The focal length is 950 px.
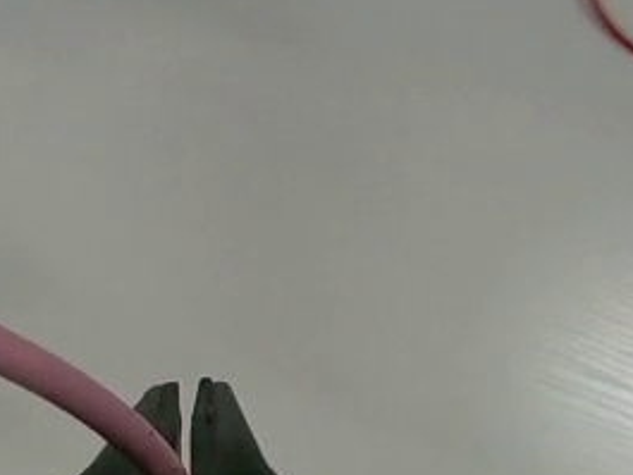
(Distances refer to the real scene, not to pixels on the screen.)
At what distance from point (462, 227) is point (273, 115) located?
0.10 meters

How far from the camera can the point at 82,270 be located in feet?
1.31

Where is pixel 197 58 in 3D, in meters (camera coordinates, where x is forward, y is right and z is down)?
(0.428, -0.055, -0.081)

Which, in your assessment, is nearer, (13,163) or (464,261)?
(464,261)

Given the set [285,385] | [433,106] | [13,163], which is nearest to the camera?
[285,385]

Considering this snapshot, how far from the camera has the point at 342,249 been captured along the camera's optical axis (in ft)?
1.26

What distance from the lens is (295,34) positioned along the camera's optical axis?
423 mm

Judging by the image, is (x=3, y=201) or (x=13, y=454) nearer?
(x=13, y=454)

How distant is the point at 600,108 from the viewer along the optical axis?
385mm

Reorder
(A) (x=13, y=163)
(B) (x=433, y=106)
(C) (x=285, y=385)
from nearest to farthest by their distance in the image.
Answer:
1. (C) (x=285, y=385)
2. (B) (x=433, y=106)
3. (A) (x=13, y=163)

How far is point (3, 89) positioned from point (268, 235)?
15.6 cm

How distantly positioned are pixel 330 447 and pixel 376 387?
0.093 ft

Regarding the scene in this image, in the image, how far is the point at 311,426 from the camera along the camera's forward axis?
359 mm

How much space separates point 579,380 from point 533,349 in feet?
0.06

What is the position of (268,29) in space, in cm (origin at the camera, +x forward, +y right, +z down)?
(42.7, -2.2, -9.2)

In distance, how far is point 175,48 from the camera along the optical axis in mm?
432

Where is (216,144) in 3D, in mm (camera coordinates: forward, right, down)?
(410, -44, -40)

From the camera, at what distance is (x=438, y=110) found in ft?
1.30

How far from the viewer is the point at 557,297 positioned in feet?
1.18

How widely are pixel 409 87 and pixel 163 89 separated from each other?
0.11 metres

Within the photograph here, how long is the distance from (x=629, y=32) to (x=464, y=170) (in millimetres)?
87

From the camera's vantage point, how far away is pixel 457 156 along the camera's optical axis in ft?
1.27

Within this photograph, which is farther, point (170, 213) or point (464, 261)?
point (170, 213)
